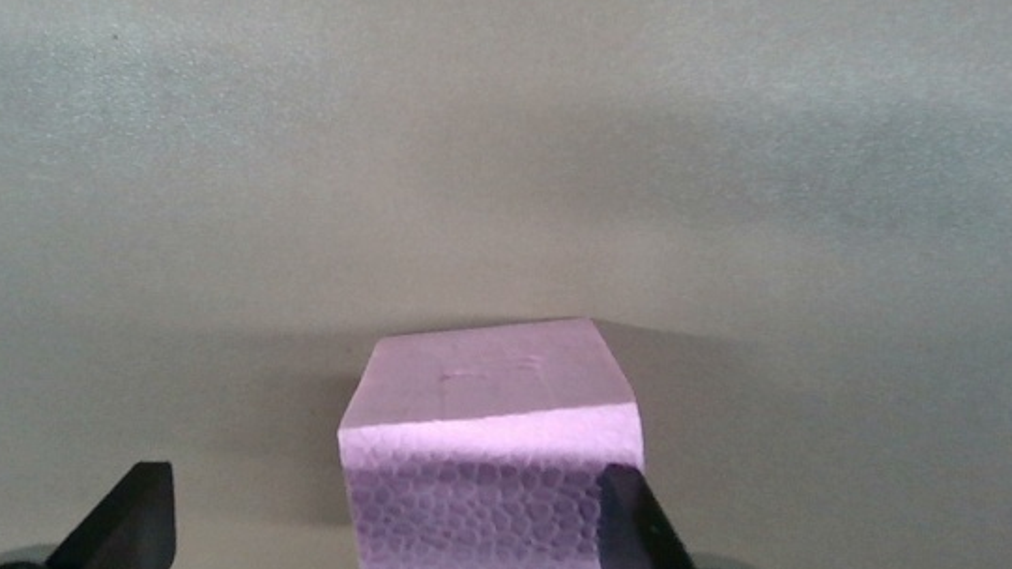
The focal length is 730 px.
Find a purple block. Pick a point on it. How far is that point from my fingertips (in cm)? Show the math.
Where the fingertips would meet: pixel (388, 505), depth ≈ 16.4 cm
Purple block: pixel (479, 433), depth ≈ 14.2 cm
Ahead = object depth - fingertip depth = 14.2 - 16.4 = -2.2 cm
Right of the fingertips ≈ 1.9 cm
Down from the fingertips ≈ -2.2 cm
Total distance = √(ahead² + right² + down²) = √((-2.2)² + 1.9² + (-2.2)²) = 3.6 cm
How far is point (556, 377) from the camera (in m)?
0.158
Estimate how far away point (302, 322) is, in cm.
20.8
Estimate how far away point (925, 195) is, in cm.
19.0
